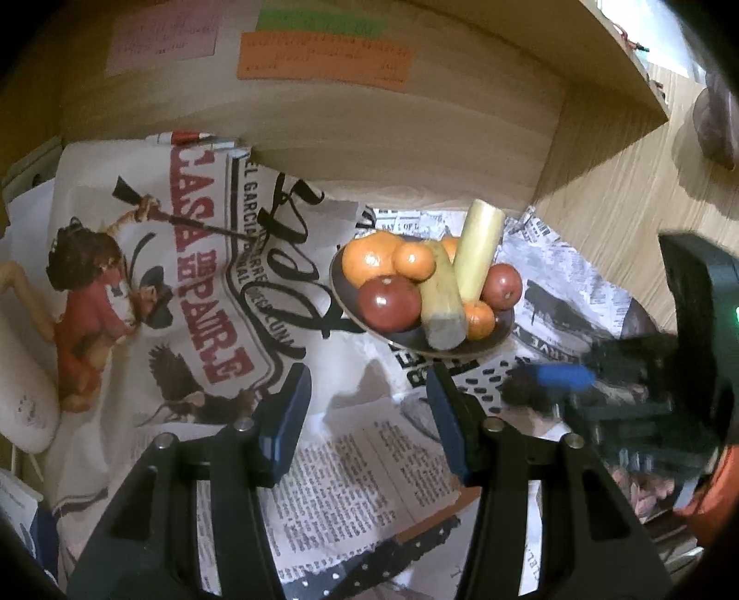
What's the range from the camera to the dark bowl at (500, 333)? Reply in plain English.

The dark bowl at (500, 333) sits 24.2 centimetres from the camera.

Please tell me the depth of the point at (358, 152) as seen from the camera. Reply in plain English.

Relative to the camera, the point at (358, 152) sits at a depth of 33.1 centimetres.

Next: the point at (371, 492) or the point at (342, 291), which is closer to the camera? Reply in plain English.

In this photo, of the point at (371, 492) and the point at (342, 291), the one closer to the camera is the point at (371, 492).

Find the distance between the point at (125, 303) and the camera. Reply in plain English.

Looking through the camera, the point at (125, 303) is about 17.5 centimetres away.

